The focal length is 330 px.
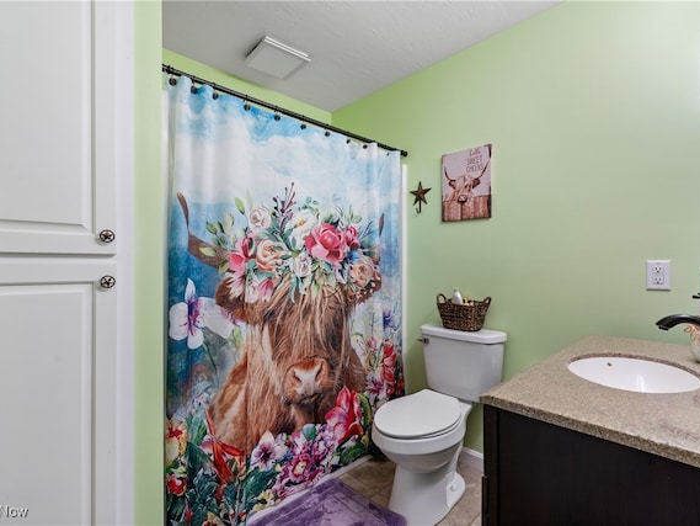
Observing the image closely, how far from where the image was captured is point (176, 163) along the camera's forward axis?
4.02 feet

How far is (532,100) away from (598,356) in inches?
47.7

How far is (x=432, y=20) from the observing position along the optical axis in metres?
1.61

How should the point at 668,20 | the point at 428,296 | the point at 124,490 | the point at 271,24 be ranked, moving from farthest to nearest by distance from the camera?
the point at 428,296 > the point at 271,24 > the point at 668,20 > the point at 124,490

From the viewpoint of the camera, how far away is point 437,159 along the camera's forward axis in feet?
6.41

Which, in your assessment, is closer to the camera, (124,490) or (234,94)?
(124,490)

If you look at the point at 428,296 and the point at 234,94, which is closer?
the point at 234,94

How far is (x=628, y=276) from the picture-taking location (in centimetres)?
135

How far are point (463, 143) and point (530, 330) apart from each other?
3.46ft

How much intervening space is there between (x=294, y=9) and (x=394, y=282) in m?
1.48

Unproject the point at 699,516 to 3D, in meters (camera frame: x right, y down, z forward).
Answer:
(0.58, 0.42, 0.54)

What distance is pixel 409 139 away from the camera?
82.4 inches

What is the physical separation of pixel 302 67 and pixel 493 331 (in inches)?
73.2

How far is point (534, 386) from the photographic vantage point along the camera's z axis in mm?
804

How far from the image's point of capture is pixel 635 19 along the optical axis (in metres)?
1.33

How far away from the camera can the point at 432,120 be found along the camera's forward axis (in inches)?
77.6

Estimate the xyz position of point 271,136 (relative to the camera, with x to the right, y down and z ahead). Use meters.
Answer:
(-0.35, -0.56, 1.46)

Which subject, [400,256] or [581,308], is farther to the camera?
[400,256]

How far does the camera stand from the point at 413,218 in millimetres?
2086

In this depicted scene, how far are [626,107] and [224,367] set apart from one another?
1.95 m

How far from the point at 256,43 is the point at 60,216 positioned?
1466 mm

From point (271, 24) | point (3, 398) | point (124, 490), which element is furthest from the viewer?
point (271, 24)

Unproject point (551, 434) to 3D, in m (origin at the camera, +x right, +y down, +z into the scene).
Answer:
(0.42, 0.36, 0.68)
